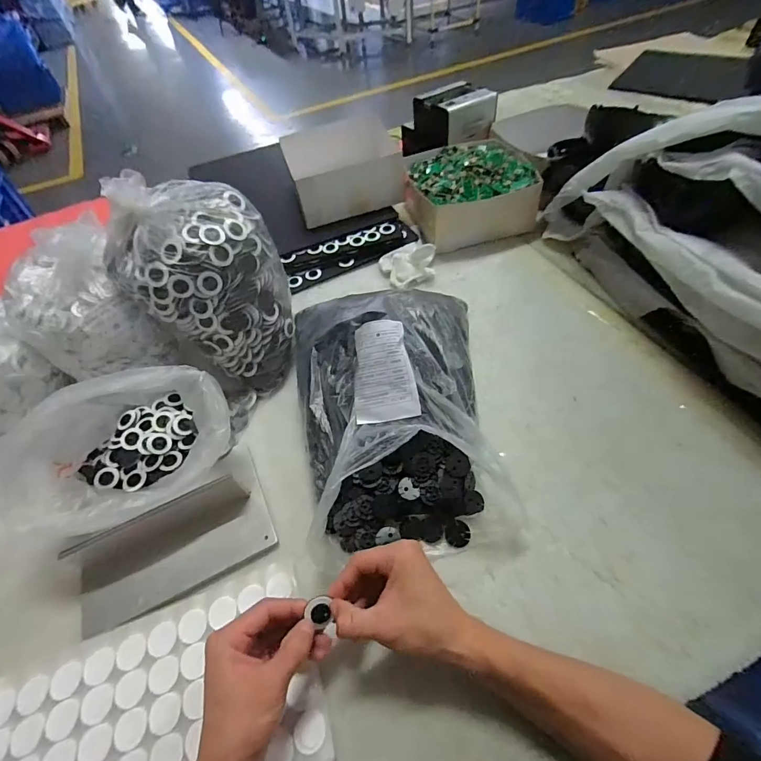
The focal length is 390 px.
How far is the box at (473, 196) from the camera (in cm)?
75.5
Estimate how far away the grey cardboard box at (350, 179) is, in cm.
78.7
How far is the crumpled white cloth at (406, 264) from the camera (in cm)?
68.6
